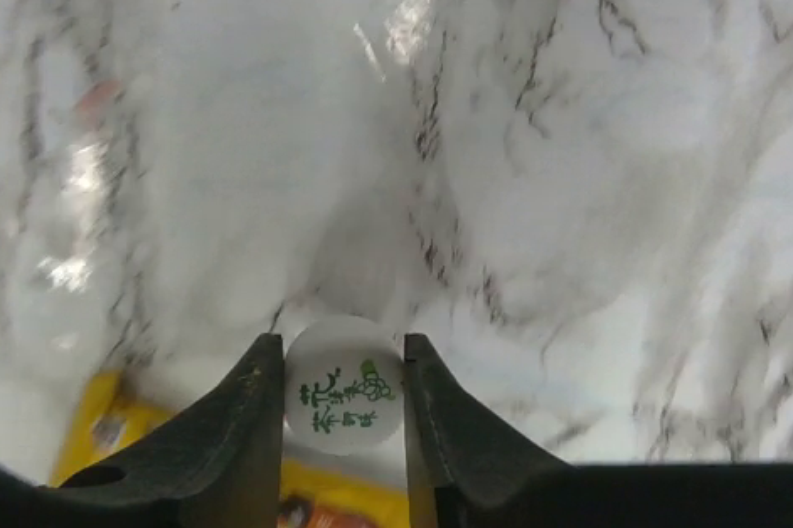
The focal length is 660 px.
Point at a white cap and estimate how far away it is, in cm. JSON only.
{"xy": [344, 364], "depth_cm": 13.6}
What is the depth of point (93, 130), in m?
0.173
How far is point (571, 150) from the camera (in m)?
0.187
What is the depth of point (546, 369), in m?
0.207
